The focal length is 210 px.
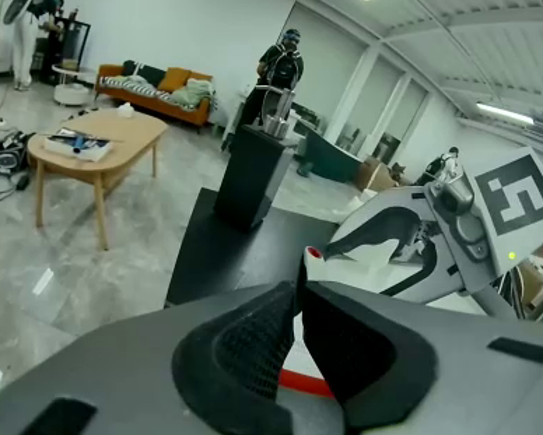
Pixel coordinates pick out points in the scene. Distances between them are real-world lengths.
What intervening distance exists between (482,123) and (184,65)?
5799mm

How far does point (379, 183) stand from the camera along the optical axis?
11.679ft

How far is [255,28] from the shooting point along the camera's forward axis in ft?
8.306

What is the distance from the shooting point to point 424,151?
3.874m

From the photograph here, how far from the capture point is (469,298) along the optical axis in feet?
1.193

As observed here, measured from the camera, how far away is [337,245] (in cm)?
20.4

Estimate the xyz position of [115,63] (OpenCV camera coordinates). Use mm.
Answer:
(-2637, -2335, 2500)

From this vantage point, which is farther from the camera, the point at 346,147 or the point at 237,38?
the point at 346,147

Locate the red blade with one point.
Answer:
(307, 381)

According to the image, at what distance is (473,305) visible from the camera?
34.3 centimetres

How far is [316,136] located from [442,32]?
8.124 ft

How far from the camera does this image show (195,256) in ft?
0.762

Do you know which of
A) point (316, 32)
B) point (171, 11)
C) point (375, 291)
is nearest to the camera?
point (375, 291)

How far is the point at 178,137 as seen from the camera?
2.461 meters

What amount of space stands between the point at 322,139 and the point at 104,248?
2954mm

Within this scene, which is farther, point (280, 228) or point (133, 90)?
point (133, 90)

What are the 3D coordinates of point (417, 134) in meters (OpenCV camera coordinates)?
(3.142, -1.698, 3.668)

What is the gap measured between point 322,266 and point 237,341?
0.656ft
